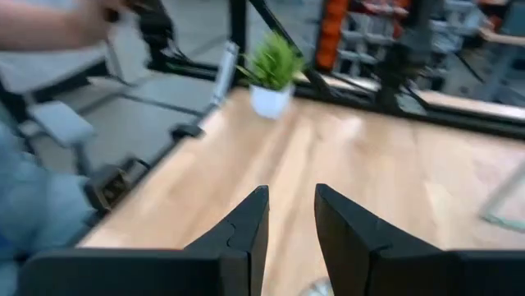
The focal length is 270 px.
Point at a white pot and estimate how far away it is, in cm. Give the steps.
Pixel: (271, 101)
Edges: (251, 102), (288, 100)
Size in pixels = sqrt((288 - 251)^2 + (102 - 100)^2) = 37 px
Real size: about 7.9 cm
Depth = focal length * real size / size in pixels = 270 * 7.9 / 37 = 57.6 cm
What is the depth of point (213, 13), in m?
4.094
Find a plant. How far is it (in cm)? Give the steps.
Pixel: (276, 62)
Edges: (254, 84), (290, 46)
Size in pixels = sqrt((290 - 254)^2 + (84 - 46)^2) = 52 px
Real size: about 9.6 cm
Depth = focal length * real size / size in pixels = 270 * 9.6 / 52 = 49.8 cm
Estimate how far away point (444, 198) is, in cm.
40.6
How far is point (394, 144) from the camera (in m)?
0.516
